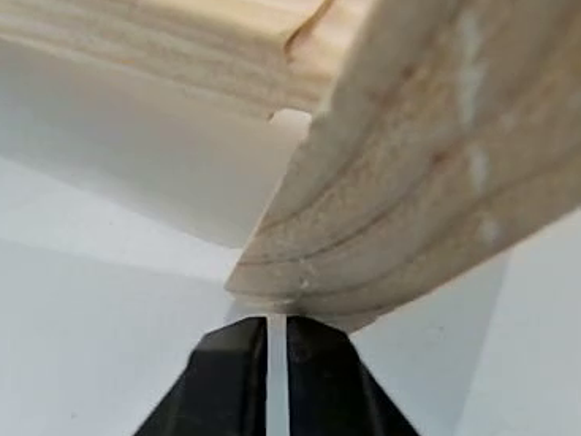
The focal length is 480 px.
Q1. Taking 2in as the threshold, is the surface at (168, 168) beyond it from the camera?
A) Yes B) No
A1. A

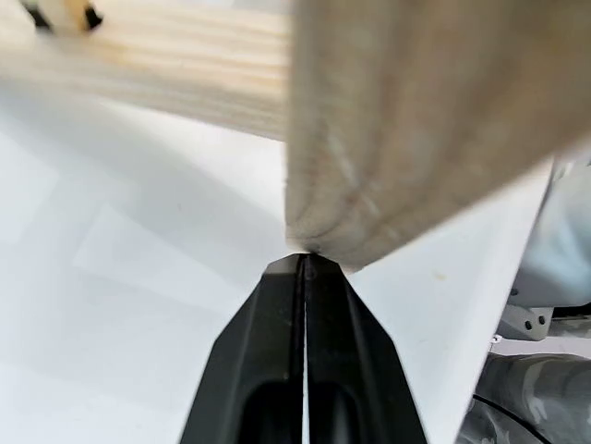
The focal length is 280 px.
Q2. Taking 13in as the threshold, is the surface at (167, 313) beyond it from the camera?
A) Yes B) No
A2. B

